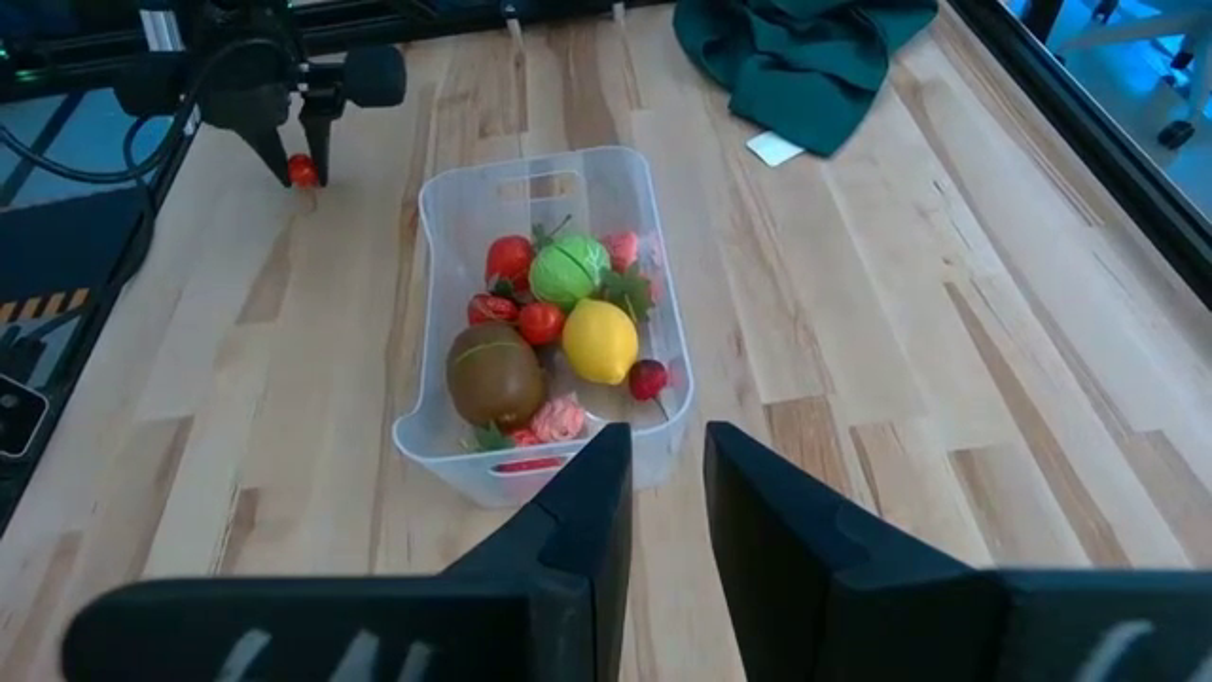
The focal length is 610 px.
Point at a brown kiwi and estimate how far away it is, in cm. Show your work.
Position in the image: (495, 372)
Edge pixels: (482, 325), (507, 428)
Span in pixels = sqrt((507 - 482)^2 + (428 - 325)^2) = 106 px
Real span: about 6.0 cm
Depth = focal length * real span / span in pixels = 610 * 6.0 / 106 = 34.5 cm
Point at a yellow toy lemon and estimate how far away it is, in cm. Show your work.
Position in the image: (599, 340)
Edge pixels: (587, 380), (612, 306)
Span in pixels = sqrt((612 - 587)^2 + (380 - 306)^2) = 78 px
Real span: about 4.5 cm
Depth = focal length * real span / span in pixels = 610 * 4.5 / 78 = 35.2 cm
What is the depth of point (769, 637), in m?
0.074
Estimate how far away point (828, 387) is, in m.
0.366
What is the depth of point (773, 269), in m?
0.421
